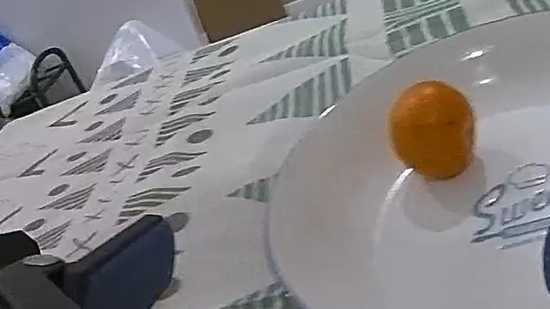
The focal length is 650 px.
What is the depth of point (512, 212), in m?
0.259
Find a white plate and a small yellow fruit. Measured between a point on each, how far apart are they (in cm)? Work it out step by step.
White plate: pixel (412, 265), depth ≈ 25.2 cm
Small yellow fruit: pixel (431, 117), depth ≈ 27.6 cm
Difference across the image ≈ 5.9 cm
Depth difference = 27.6 - 25.2 = 2.4 cm
Straight-line distance = √(difference across the image² + depth difference²) = √(5.9² + 2.4²) = 6.4 cm
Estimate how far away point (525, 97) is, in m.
0.311
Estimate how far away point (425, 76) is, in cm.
32.8
